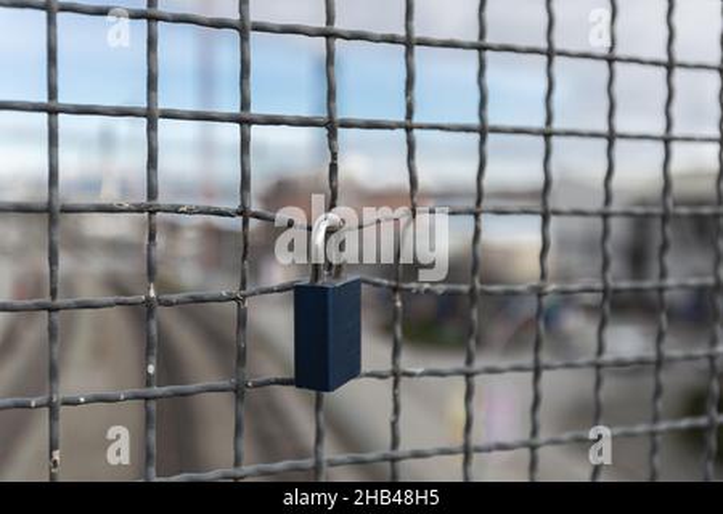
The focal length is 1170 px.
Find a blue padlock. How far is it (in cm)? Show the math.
Position in the image: (326, 320)
Endpoints: (326, 214), (326, 391)
Span in pixels = 391 - 214 = 177 px
Real span: about 7.2 cm
Distance from the camera = focal length * real span / span in pixels = 1170 * 7.2 / 177 = 47.6 cm
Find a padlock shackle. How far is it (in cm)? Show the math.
Position in the image: (320, 241)
Endpoints: (312, 281), (330, 212)
Span in pixels = sqrt((330 - 312)^2 + (281 - 212)^2) = 71 px
Real span: about 3.0 cm
Distance from the camera = focal length * real span / span in pixels = 1170 * 3.0 / 71 = 49.4 cm
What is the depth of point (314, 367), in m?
0.48
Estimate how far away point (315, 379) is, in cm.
47.6
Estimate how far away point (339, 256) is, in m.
0.50
